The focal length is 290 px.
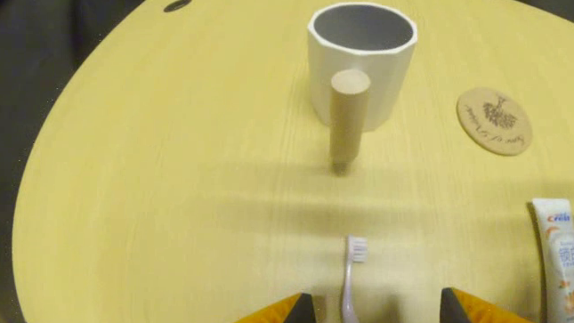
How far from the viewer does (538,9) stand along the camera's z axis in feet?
1.13

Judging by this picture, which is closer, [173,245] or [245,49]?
[173,245]

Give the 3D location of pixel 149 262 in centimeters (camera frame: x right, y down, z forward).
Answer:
(-11.2, 8.3, 19.1)

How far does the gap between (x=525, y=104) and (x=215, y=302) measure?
0.36m

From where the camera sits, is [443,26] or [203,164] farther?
[443,26]

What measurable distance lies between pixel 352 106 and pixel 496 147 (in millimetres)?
163

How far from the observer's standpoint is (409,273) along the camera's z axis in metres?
0.16

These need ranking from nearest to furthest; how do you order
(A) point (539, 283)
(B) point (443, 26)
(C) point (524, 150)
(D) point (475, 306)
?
(D) point (475, 306) → (A) point (539, 283) → (C) point (524, 150) → (B) point (443, 26)

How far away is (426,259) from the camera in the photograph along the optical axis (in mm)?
166

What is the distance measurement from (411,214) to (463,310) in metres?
0.10

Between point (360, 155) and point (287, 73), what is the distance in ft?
0.41

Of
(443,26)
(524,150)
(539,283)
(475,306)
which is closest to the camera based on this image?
(475,306)

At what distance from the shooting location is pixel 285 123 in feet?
0.78

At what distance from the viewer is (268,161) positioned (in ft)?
0.72

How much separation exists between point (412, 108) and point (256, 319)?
22.2 centimetres

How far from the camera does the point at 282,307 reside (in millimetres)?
122

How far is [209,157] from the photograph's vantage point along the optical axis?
0.752 feet

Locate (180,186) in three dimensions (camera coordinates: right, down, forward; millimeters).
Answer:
(-88, 21, 219)

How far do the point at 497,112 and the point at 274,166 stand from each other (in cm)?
21.8

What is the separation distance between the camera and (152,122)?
262mm

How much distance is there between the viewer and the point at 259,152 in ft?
0.74

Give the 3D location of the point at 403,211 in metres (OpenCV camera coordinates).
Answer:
(0.081, 0.040, 0.186)

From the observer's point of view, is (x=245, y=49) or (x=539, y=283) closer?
(x=539, y=283)
